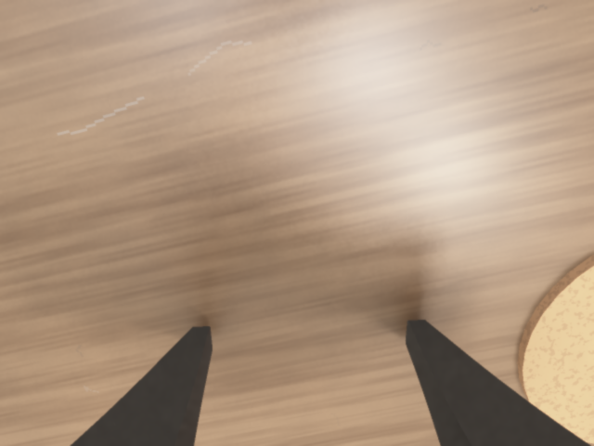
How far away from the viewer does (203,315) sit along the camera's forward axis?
0.15 metres

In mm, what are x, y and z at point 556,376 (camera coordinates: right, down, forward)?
(90, 53, 160)

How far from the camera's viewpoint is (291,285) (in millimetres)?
148

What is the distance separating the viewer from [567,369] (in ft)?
0.52

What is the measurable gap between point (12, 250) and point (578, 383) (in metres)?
0.19

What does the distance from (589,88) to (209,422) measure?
165 mm

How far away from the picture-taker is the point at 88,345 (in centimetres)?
15.7

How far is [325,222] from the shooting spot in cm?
14.0

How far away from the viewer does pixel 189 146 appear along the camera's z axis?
0.13 metres

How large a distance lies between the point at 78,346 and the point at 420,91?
137mm

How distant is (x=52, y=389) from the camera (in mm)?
165

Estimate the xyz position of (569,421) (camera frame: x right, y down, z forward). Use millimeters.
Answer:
(100, 72, 168)

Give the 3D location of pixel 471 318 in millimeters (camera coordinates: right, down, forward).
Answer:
(58, 32, 154)

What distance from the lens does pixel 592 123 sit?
5.04 inches

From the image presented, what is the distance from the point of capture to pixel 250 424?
173mm
